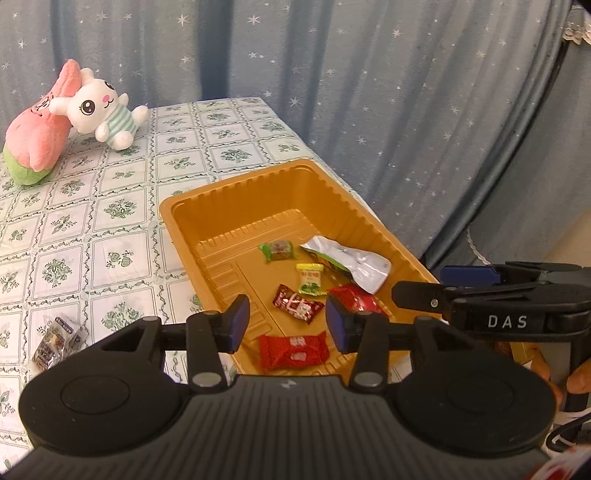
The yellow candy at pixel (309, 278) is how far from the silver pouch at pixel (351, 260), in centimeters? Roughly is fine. 5 centimeters
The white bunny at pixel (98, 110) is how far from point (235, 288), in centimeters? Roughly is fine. 40 centimeters
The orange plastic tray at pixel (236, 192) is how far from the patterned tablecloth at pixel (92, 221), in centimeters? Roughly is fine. 22 centimeters
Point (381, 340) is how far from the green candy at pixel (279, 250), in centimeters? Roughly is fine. 25 centimeters
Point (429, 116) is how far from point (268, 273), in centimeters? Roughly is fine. 92 centimeters
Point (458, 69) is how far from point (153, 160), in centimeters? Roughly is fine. 99 centimeters
